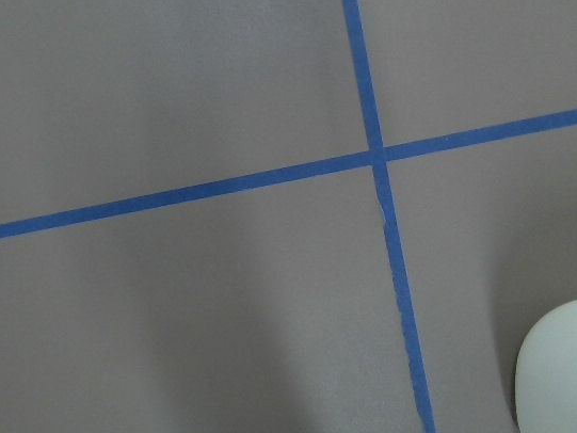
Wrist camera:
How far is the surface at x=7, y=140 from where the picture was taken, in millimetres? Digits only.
344
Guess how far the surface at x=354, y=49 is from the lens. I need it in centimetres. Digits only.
33.2
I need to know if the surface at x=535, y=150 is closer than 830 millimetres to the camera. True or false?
true
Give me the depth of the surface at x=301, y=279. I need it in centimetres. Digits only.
34.1
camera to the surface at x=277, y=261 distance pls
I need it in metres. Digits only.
0.341
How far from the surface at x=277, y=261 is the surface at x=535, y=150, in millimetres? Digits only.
187
